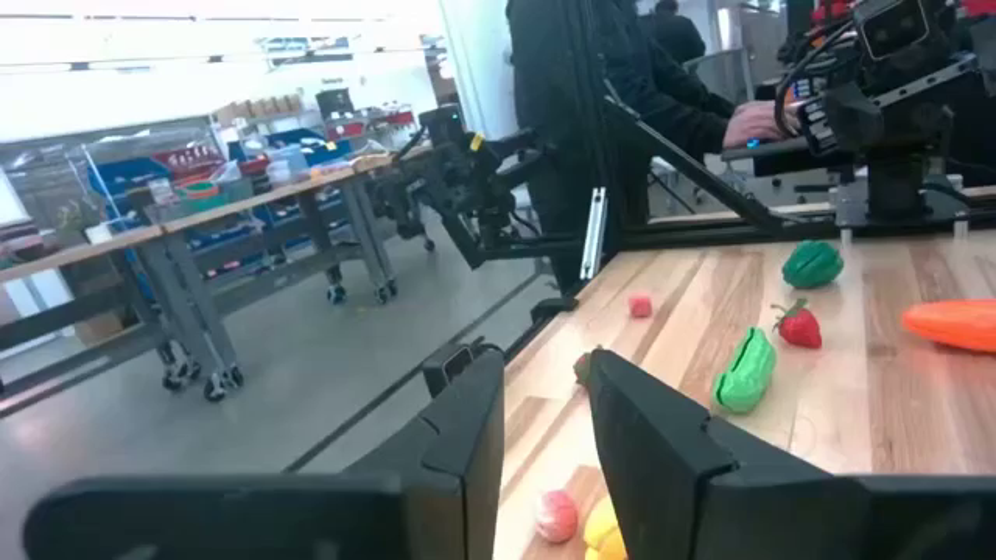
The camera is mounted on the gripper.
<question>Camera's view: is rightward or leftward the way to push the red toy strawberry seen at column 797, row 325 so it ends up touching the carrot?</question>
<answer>Rightward.</answer>
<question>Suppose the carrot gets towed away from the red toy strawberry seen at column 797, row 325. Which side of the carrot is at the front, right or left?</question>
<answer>Right.</answer>
